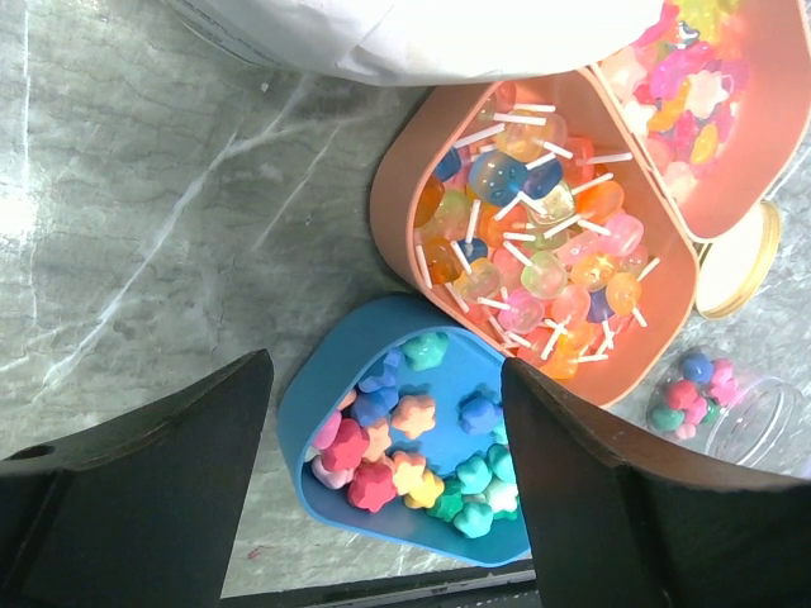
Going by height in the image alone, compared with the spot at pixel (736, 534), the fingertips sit higher.
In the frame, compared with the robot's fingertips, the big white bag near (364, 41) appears higher.
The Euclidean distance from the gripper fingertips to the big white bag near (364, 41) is 9.5 centimetres.
